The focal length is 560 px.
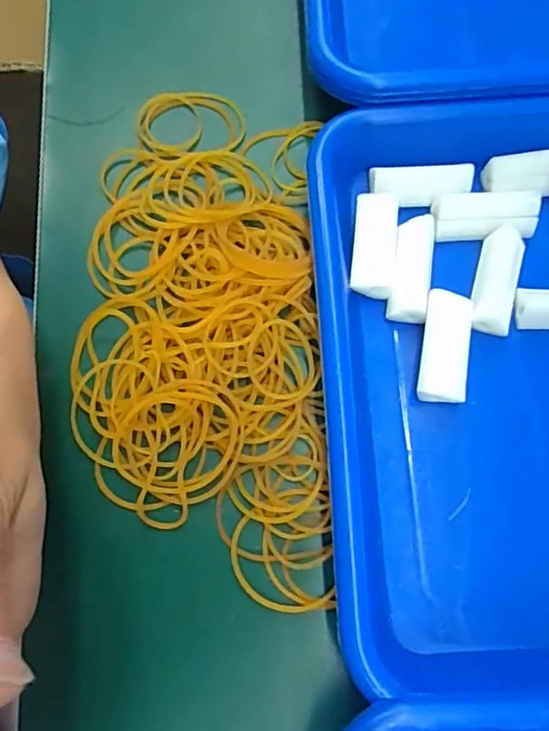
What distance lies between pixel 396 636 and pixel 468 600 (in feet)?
0.102

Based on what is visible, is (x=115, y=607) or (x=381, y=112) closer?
(x=115, y=607)

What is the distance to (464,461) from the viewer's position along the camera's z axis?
229 mm

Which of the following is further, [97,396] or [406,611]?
[97,396]

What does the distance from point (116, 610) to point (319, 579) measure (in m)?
0.083

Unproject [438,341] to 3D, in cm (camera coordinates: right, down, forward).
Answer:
(6.7, -1.0, 22.8)

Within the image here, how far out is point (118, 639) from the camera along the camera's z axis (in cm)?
22.1

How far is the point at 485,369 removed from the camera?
23.8 cm

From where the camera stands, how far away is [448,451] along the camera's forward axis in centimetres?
23.0

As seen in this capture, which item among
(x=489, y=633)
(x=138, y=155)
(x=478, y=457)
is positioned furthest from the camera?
(x=138, y=155)

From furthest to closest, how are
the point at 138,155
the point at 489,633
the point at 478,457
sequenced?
1. the point at 138,155
2. the point at 478,457
3. the point at 489,633

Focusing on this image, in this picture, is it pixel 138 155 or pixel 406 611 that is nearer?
pixel 406 611

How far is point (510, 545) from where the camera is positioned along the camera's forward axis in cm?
22.0

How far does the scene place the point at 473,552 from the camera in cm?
21.8

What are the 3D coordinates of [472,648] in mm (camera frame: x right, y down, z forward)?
(74, 105, 207)

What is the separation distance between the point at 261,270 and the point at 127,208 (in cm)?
7.9

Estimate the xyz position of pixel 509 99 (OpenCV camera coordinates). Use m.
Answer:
(0.106, -0.120, 0.252)

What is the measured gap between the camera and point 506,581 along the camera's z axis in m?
0.216

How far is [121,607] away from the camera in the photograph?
224 mm

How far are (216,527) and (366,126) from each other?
18.9 cm

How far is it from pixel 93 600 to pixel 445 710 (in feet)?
0.445

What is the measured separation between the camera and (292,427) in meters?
0.233

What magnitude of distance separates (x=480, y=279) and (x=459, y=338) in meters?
0.035
